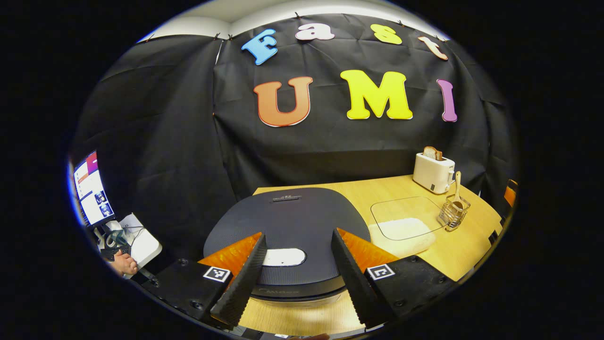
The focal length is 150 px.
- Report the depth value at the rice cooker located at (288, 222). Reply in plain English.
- 7.7 in.
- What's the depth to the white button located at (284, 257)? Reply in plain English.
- 5.1 in, roughly.
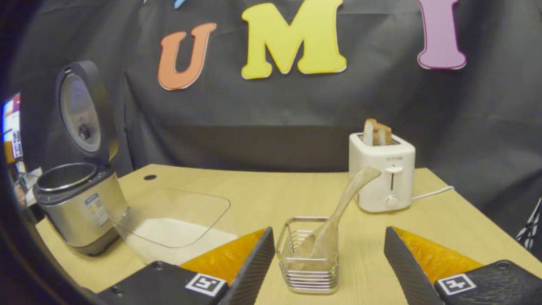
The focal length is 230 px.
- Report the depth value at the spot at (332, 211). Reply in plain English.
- 18.7 in.
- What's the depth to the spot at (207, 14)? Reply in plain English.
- 30.2 in, roughly.
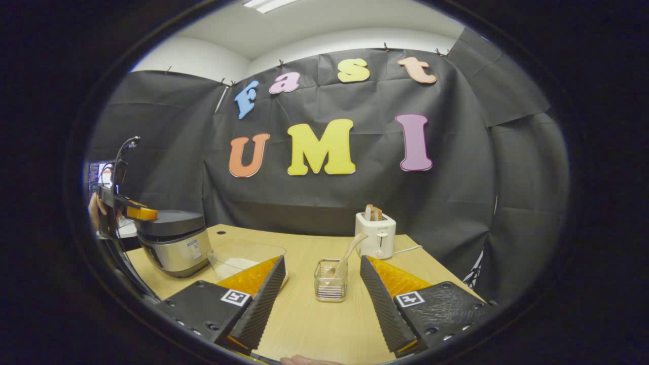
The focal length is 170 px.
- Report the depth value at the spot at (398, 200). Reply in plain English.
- 27.6 in.
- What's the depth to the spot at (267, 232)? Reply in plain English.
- 35.4 in, roughly.
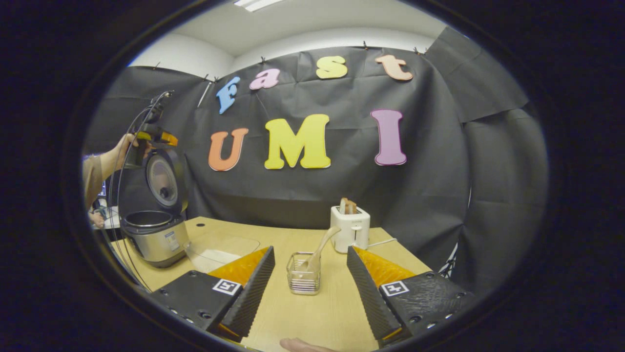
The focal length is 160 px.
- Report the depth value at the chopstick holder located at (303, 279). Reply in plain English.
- 11.7 in.
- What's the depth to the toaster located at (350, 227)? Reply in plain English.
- 20.0 in, roughly.
